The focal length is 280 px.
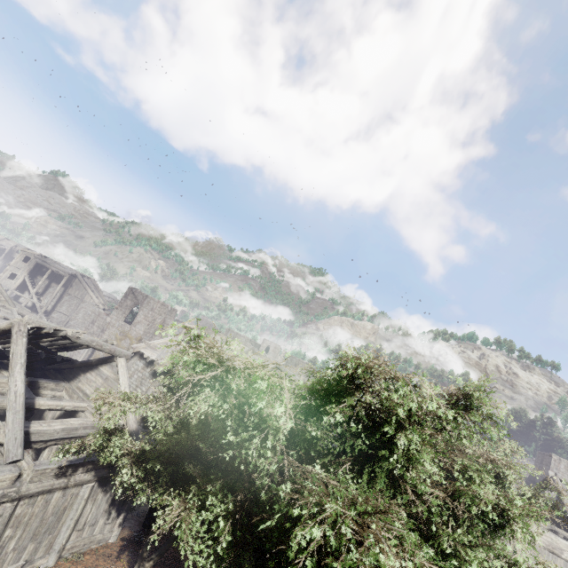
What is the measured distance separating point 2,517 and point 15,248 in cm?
8196

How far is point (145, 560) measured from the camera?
9125 mm

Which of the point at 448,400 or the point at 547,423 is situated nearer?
the point at 448,400

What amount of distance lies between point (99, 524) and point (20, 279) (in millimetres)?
42501

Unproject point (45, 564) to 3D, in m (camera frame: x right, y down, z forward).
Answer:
(-7.88, 9.26, 9.39)

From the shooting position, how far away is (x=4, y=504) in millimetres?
7973

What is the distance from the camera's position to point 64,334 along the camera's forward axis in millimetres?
12148

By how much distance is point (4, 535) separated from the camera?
26.7 feet

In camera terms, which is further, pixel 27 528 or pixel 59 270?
pixel 59 270

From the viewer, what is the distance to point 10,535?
8.25 metres

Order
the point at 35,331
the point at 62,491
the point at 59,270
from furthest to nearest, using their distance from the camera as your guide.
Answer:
the point at 59,270
the point at 35,331
the point at 62,491

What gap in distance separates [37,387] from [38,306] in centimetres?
3441

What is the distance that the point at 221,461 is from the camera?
783cm

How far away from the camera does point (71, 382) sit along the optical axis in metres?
15.1

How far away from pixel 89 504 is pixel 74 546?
150cm

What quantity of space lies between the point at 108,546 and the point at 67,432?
15.6 ft

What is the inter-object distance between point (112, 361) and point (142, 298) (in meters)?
22.9

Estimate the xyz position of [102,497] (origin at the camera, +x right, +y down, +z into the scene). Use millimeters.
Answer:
(-6840, 8044, 10703)

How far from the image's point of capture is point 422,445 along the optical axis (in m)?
4.61

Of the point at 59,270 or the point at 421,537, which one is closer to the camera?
the point at 421,537

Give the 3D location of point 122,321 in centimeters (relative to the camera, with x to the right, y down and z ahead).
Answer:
(-2021, 471, 3544)

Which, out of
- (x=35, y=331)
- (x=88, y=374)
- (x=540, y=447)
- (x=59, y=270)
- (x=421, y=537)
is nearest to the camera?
(x=421, y=537)

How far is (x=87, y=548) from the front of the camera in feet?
35.0
